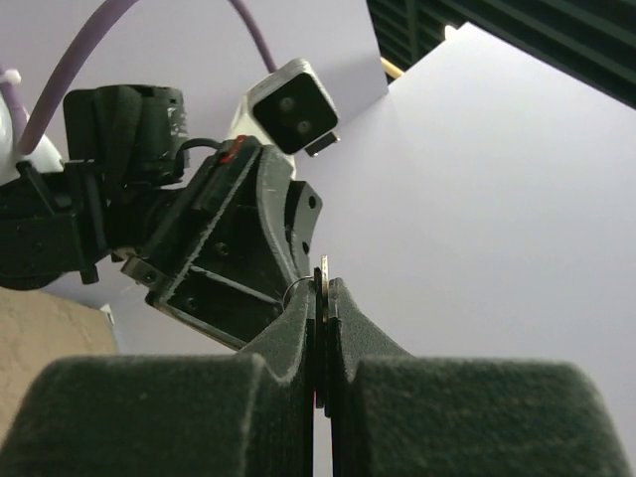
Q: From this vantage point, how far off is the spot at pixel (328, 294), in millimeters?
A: 122 mm or so.
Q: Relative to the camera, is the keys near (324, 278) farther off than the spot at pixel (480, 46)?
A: no
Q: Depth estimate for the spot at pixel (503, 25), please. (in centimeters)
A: Depth: 283 cm.
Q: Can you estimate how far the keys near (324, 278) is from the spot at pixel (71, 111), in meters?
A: Straight line: 0.20 m.
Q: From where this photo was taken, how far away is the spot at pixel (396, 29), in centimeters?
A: Close to 376 cm.
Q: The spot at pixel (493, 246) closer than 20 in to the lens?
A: no
